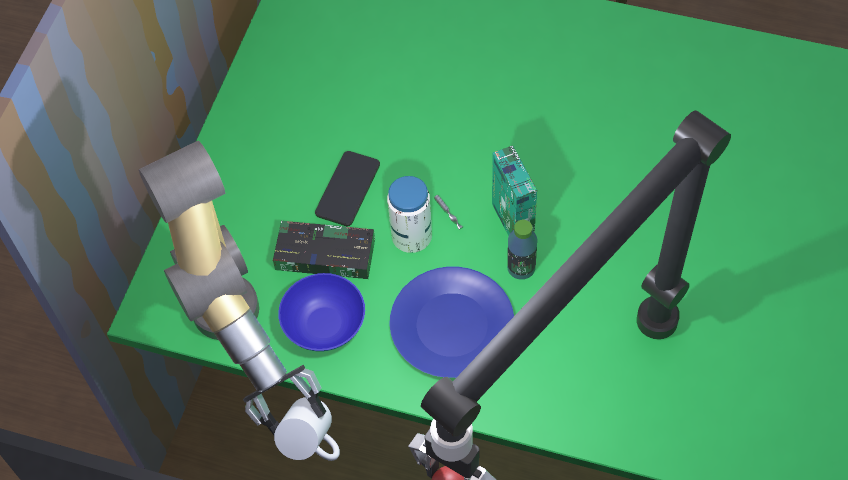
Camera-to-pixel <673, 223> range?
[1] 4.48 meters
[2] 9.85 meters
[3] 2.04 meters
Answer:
3
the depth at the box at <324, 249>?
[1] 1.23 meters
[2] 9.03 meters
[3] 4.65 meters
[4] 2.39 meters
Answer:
4
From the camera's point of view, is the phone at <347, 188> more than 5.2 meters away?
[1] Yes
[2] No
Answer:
2
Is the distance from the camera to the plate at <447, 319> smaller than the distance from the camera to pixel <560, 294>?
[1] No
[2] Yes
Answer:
1
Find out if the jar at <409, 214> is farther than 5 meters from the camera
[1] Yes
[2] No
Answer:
2
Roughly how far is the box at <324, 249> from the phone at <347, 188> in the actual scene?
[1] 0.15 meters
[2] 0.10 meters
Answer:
1
